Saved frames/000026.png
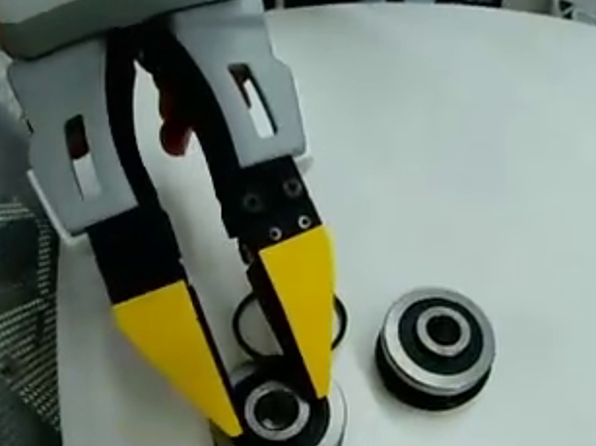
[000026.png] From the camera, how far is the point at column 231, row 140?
12cm
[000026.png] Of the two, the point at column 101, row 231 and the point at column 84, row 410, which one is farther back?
the point at column 84, row 410
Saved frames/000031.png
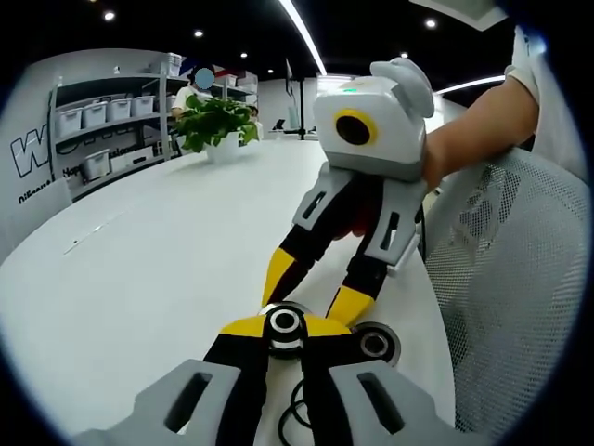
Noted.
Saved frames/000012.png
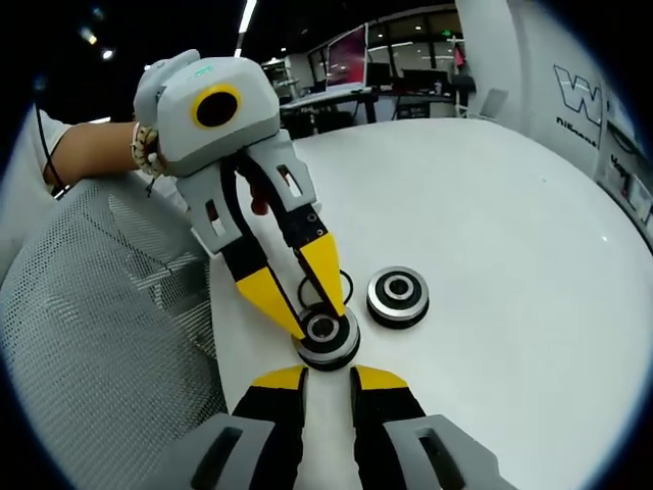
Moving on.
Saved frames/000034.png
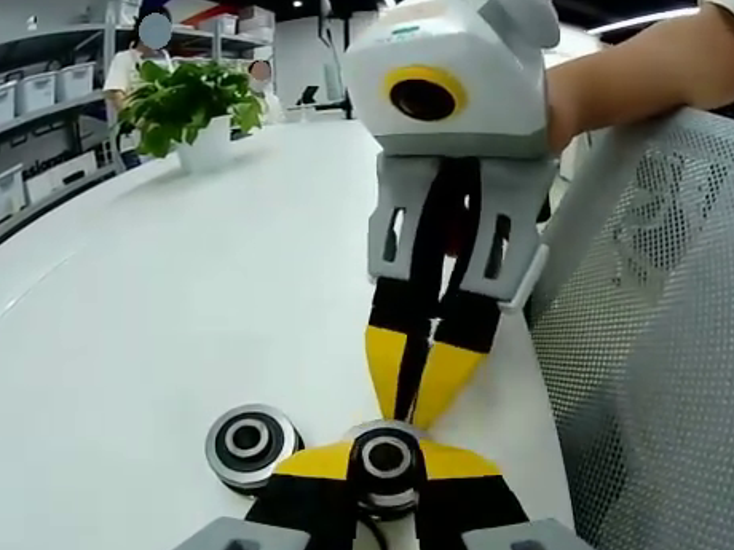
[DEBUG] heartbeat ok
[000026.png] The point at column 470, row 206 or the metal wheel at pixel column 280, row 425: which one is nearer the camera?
the metal wheel at pixel column 280, row 425
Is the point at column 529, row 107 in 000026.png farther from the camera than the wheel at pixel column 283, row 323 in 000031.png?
yes
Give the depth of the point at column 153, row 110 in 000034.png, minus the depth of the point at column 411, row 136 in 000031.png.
49cm
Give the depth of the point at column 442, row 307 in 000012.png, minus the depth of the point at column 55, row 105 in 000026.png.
4cm
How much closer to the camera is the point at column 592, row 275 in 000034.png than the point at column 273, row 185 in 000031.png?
25cm
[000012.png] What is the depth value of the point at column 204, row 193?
11cm
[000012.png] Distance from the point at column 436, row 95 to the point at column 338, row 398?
248cm
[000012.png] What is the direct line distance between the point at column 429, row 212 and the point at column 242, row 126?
20cm
